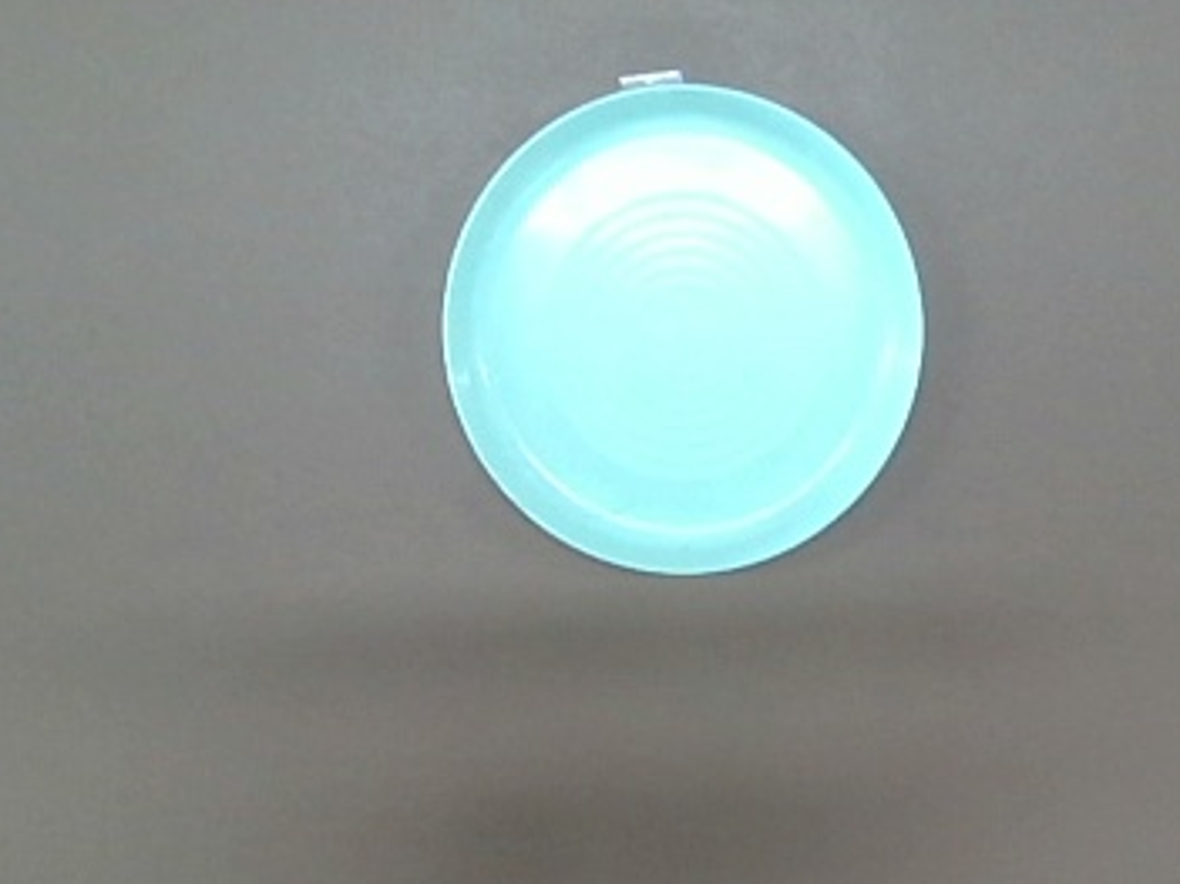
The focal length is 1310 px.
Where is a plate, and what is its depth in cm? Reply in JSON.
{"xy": [684, 287], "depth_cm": 51.1}
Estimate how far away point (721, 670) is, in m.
0.548
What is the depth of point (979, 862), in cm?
57.0
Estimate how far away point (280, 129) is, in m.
0.496
